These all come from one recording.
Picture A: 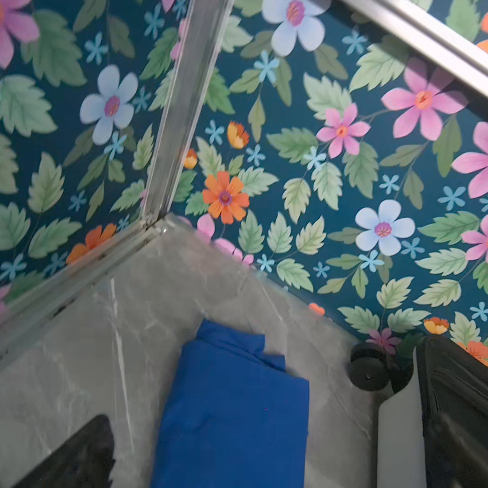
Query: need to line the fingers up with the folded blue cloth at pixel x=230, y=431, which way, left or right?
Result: left
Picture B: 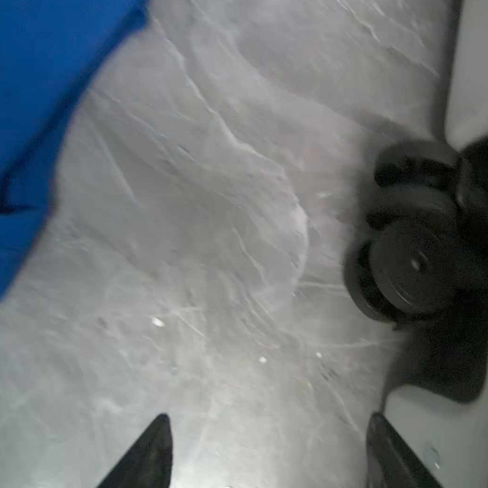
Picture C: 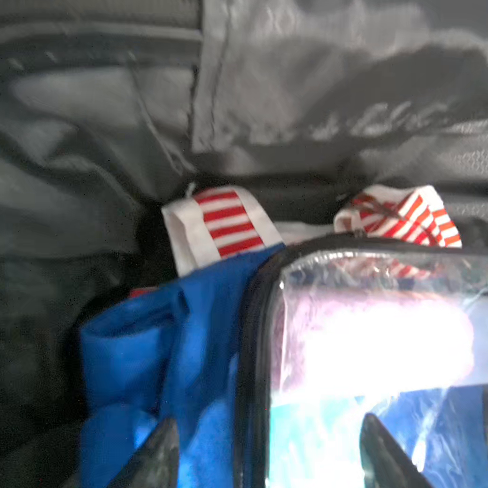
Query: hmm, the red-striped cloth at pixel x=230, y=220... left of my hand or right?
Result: left
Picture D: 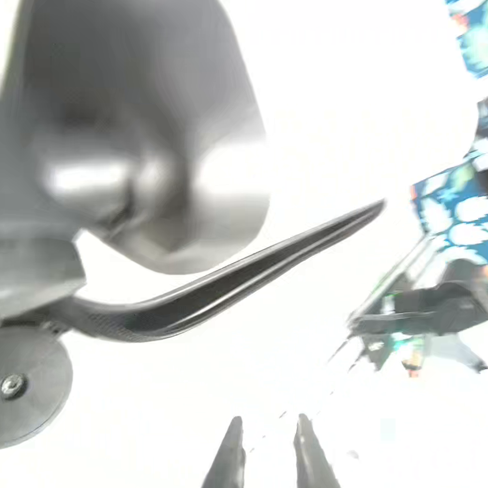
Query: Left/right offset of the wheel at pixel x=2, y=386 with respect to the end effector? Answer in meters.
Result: 0.162 meters to the left
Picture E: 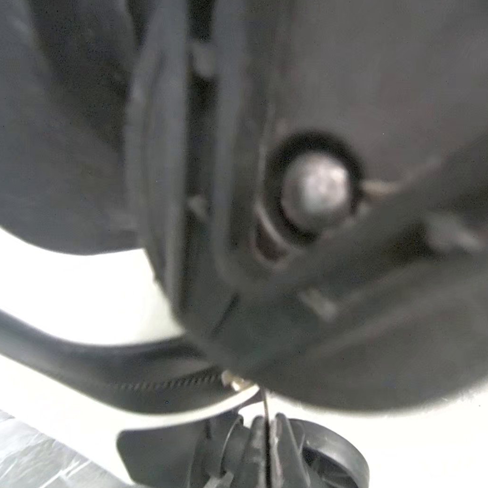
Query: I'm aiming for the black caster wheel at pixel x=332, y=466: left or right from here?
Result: right
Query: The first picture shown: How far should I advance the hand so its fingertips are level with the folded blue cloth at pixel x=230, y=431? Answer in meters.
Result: 0.168 meters
